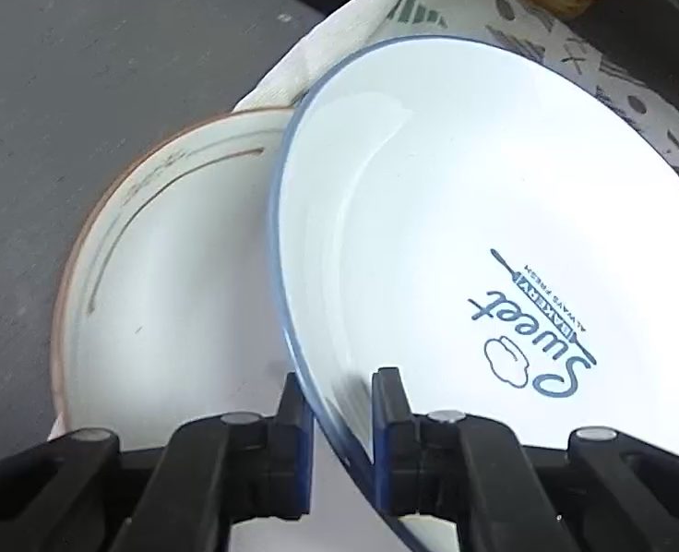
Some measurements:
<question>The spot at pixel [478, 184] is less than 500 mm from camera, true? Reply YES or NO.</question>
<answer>YES.</answer>
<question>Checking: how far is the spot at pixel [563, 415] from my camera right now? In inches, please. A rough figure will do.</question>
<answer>8 in.</answer>
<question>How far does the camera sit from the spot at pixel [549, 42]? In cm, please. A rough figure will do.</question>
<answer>42 cm.</answer>
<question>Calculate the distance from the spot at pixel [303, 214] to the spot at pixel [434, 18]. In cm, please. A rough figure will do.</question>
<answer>25 cm.</answer>
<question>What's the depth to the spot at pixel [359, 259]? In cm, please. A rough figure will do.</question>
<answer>19 cm.</answer>
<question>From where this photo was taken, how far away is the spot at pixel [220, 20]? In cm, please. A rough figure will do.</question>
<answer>31 cm.</answer>
